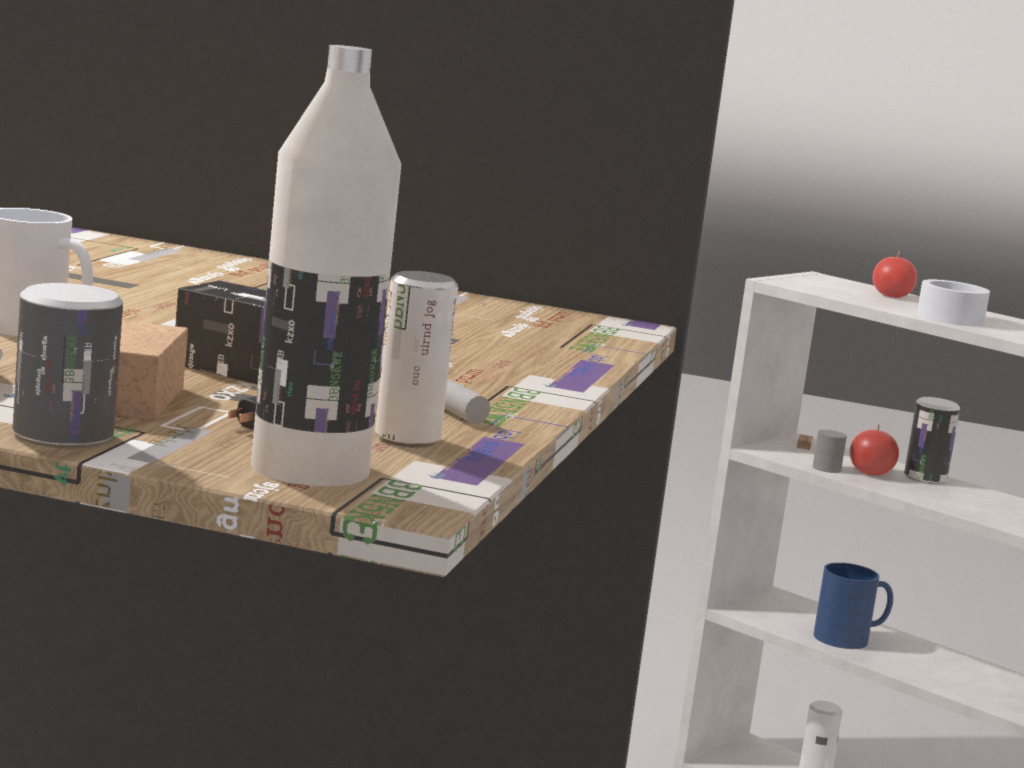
What's the range from the camera to the mug at pixel (34, 257)? 1.67 metres
What's the camera's distance to the spot at (285, 224)? 1.31 metres
Distance between the bottle at pixel (327, 284) and the spot at (334, 485) please 0.15 metres
